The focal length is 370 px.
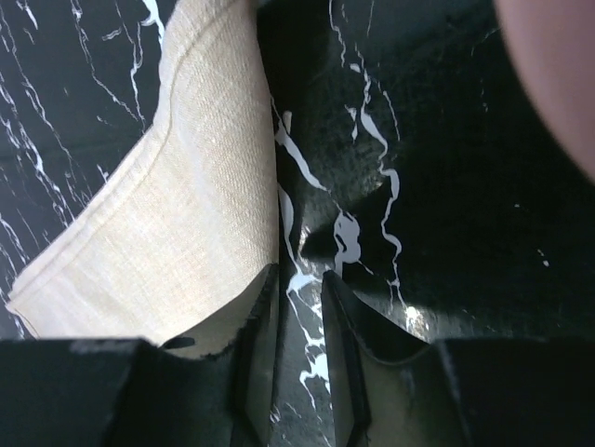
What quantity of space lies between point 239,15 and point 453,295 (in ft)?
0.36

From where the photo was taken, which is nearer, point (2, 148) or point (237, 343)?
point (237, 343)

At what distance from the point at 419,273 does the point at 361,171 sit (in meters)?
0.04

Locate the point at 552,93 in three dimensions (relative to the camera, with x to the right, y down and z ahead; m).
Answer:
(0.063, -0.033, 0.090)

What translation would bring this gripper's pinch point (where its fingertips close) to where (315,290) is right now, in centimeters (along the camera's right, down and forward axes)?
(0.8, 0.8, 0.9)

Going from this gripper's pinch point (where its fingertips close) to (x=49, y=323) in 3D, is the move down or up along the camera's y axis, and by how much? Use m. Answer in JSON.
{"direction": "down", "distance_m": 0.081}

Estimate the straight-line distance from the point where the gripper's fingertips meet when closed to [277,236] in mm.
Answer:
18

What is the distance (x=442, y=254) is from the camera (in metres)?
0.12

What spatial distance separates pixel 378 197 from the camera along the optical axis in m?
0.13

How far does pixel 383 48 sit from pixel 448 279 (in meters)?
0.08

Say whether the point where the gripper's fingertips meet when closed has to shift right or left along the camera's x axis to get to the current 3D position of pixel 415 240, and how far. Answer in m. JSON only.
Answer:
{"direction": "right", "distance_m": 0.041}

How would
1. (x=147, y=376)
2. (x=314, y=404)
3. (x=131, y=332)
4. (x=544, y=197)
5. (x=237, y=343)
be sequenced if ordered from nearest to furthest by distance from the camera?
1. (x=147, y=376)
2. (x=237, y=343)
3. (x=544, y=197)
4. (x=314, y=404)
5. (x=131, y=332)

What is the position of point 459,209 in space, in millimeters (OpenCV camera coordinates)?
(49, -5, 113)

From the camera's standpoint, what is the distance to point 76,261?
10.99 inches

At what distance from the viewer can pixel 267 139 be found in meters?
0.13

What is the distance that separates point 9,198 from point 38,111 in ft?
0.42

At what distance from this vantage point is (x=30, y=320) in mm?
410

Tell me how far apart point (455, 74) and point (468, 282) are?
0.07 meters

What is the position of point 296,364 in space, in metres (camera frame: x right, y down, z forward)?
(-0.003, 0.070, 0.185)

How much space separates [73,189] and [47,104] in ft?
0.18

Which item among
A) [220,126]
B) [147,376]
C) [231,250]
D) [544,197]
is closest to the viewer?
[147,376]

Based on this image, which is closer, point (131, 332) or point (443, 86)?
point (443, 86)

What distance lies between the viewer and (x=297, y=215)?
5.84 inches

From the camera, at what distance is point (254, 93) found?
116mm

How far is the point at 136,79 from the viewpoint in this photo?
0.17 m

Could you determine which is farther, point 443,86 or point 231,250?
point 231,250

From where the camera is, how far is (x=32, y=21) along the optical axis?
0.651ft
